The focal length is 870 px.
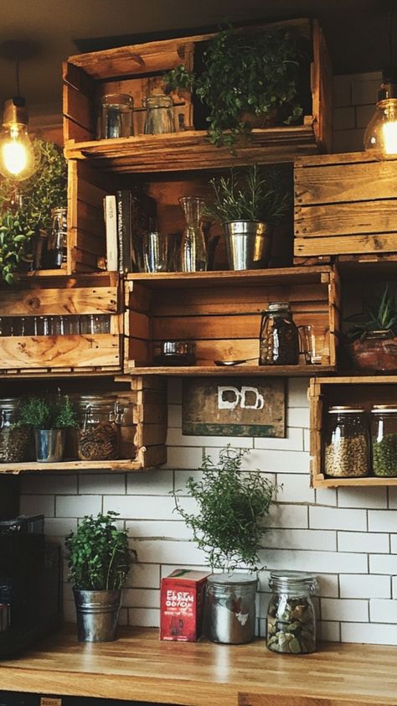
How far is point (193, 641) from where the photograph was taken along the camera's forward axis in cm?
289

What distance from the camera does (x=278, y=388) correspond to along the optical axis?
9.97 feet

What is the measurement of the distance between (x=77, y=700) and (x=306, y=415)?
3.88 ft

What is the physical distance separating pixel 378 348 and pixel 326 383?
0.20 m

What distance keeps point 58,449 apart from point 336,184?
1270mm

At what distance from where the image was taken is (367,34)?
2764 millimetres

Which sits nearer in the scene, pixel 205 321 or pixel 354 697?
pixel 354 697

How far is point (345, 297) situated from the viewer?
3018 mm

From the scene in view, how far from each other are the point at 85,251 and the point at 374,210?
96cm

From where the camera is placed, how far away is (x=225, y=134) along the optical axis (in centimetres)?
270

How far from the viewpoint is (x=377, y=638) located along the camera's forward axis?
2.90 metres

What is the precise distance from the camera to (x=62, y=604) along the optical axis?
3.20m

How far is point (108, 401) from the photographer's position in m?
3.04

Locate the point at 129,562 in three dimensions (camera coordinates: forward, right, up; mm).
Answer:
(3100, -245, -742)

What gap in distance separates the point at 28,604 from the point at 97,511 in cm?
45

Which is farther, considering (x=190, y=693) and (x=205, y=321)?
(x=205, y=321)

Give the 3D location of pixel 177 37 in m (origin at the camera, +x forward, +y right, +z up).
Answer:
(2.88, -0.07, 1.04)

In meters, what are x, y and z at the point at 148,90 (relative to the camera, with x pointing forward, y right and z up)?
(3.05, -0.17, 0.91)

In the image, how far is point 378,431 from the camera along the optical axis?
2.74 meters

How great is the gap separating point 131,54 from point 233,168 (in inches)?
20.1

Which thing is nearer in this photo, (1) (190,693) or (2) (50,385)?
(1) (190,693)
